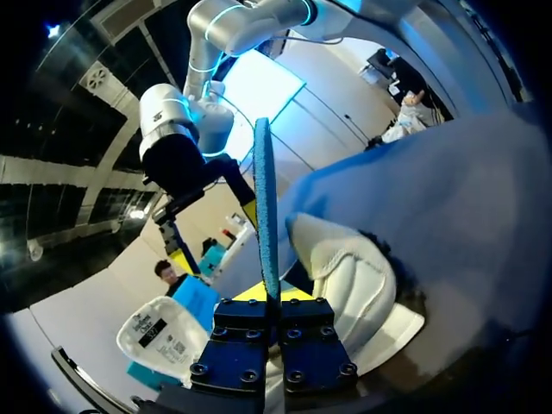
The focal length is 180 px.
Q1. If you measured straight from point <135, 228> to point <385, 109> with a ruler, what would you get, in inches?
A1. Approximately 233 in.

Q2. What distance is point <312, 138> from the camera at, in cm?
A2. I'd say 210 cm.

